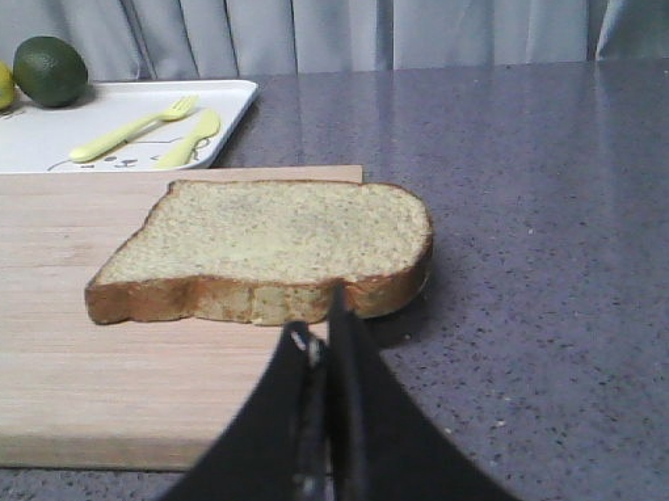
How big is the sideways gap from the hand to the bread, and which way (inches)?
Probably 0.9 inches to the left.
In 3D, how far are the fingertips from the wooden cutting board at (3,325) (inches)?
About 8.2 inches.
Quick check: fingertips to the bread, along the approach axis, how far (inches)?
The bread is 6.3 inches ahead.
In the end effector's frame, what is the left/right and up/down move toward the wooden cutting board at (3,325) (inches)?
The gripper should go 5.3 inches to the left and 3.1 inches down.
